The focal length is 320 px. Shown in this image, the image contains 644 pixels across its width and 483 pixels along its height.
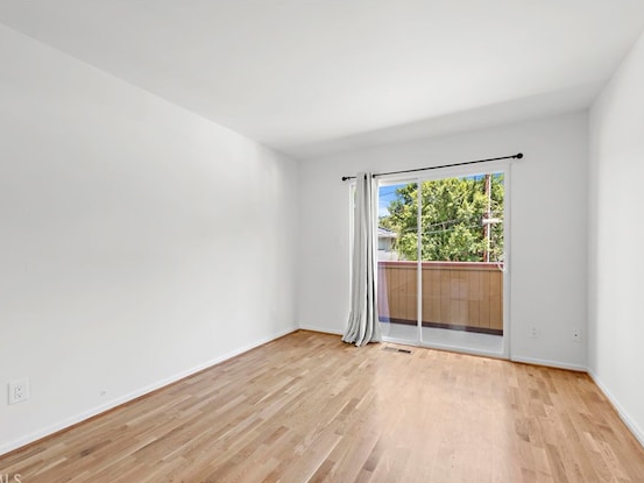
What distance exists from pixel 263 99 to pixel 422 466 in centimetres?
288

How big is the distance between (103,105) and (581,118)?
13.7 feet

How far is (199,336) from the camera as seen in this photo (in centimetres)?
307

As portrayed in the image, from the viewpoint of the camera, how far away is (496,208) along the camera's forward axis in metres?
3.49

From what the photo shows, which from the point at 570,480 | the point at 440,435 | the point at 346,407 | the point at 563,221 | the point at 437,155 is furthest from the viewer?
the point at 437,155

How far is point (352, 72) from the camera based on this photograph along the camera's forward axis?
2.36 meters

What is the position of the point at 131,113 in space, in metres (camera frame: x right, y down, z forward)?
(-1.51, -1.01, 2.50)

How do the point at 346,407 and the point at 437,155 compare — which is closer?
the point at 346,407

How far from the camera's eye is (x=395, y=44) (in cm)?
203

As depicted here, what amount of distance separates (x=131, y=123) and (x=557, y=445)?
12.0 feet

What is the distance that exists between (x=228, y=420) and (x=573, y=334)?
3.20m

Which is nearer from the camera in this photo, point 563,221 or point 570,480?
point 570,480

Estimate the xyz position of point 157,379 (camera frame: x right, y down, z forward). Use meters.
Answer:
(-1.39, 1.18, 2.68)

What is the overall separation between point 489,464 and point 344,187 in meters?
3.32

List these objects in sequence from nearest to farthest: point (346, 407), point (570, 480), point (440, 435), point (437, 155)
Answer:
point (570, 480) < point (440, 435) < point (346, 407) < point (437, 155)

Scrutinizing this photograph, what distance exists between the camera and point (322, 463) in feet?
5.71

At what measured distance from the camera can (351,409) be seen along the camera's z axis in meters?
2.34

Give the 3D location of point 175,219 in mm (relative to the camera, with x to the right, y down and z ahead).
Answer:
(-1320, -198, 2849)

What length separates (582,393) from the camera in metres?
2.55

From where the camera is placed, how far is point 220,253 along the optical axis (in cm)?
334

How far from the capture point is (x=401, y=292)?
13.3 feet

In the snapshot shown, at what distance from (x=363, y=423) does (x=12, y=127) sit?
9.39 feet

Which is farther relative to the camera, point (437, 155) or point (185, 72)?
point (437, 155)
